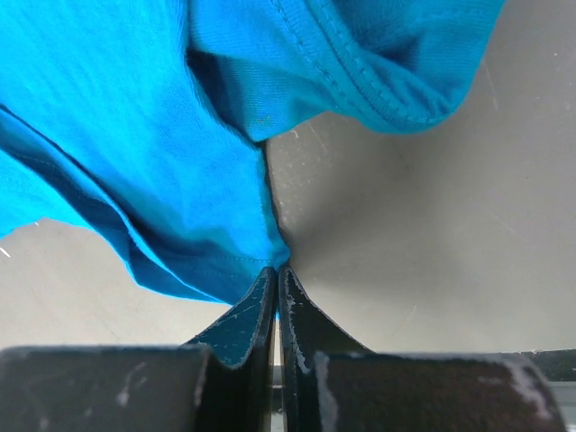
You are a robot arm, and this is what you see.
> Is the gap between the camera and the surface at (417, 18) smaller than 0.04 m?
no
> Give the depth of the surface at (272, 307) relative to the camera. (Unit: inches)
Maybe 4.1 in.
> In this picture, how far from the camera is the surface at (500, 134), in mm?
Looks like 93 mm.
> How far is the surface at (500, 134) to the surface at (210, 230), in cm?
roughly 10.1 cm
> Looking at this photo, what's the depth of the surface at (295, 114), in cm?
10.1 cm, roughly.
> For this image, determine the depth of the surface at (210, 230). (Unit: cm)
Roughly 14.4 cm from the viewpoint.
